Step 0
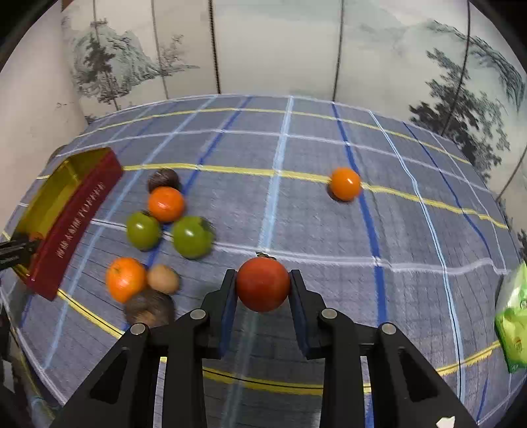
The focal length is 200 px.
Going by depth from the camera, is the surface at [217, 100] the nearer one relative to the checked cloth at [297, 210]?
No.
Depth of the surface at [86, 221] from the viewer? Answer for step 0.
19.6 cm.
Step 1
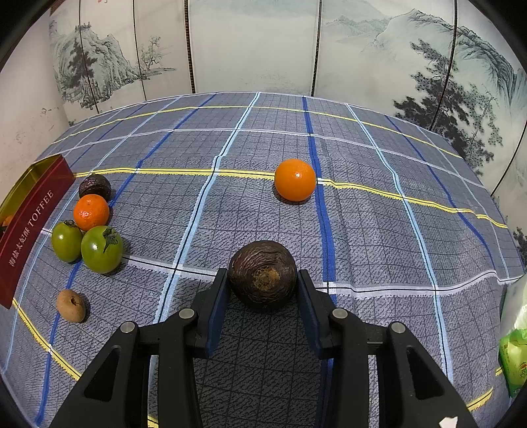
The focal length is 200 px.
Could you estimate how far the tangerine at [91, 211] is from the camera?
13.3 cm.
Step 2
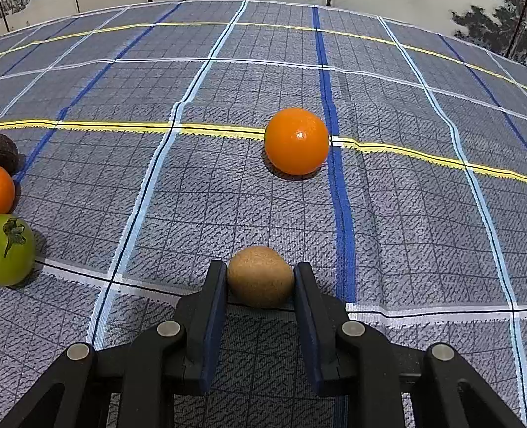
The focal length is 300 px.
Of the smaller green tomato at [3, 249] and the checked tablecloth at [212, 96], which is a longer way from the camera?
The checked tablecloth.
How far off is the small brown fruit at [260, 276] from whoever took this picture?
10.9 cm.
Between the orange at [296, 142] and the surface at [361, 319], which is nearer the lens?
The surface at [361, 319].
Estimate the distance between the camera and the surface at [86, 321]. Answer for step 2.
11.2 cm.
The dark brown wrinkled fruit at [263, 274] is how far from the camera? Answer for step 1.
10.4 cm.
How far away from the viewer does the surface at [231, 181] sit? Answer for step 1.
18.9 cm.
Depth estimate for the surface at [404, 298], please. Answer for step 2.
12.4 cm.
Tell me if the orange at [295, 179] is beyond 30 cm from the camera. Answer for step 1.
No.
